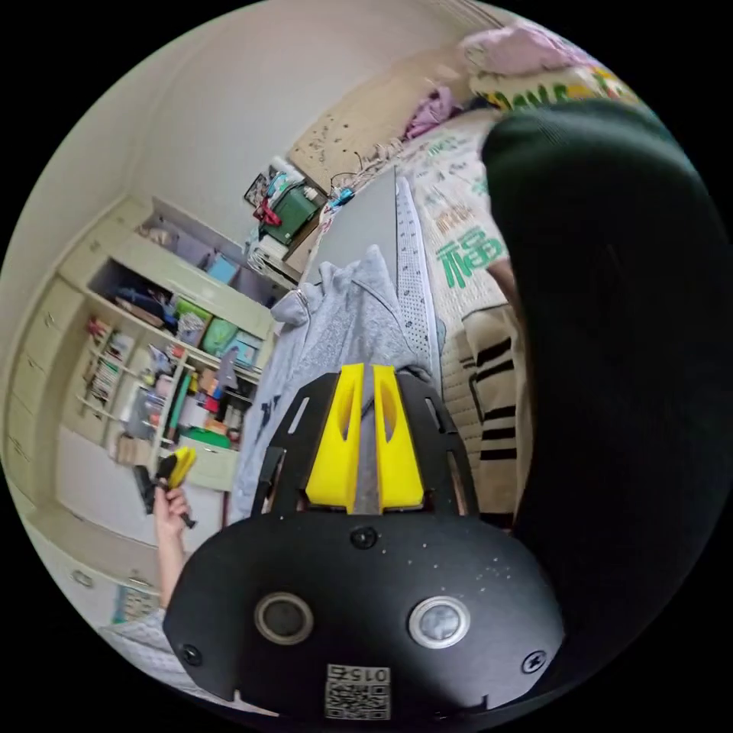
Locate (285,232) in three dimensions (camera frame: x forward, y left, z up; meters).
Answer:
(2.096, 0.932, 1.594)

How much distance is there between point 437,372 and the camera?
29.8cm

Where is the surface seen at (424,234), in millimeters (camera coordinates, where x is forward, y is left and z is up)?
(458, -142, 333)

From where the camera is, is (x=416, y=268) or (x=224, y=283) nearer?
(x=416, y=268)

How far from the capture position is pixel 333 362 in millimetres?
458

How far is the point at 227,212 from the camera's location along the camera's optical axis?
6.885 ft

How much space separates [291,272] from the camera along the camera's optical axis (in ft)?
7.691

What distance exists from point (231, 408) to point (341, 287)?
10.382 feet

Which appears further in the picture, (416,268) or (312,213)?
(312,213)

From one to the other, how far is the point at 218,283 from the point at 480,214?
3331mm

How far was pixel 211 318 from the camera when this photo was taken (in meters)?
2.451

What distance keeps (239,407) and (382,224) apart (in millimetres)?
3163

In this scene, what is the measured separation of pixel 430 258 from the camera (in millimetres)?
408

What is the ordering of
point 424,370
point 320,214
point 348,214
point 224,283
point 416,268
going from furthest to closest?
point 224,283 > point 320,214 > point 348,214 > point 416,268 > point 424,370

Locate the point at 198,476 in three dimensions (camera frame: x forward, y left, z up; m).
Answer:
(1.840, 1.916, -1.214)

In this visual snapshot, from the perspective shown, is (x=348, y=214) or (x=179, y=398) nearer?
(x=348, y=214)

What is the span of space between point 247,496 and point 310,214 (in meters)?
2.506

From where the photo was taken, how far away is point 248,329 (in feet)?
9.119

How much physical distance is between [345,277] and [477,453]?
1.764 feet

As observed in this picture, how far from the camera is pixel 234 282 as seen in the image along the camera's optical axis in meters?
2.958

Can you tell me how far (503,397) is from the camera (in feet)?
0.656

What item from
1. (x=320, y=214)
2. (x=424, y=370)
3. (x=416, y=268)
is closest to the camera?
(x=424, y=370)

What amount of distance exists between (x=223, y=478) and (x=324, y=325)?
102.63 inches
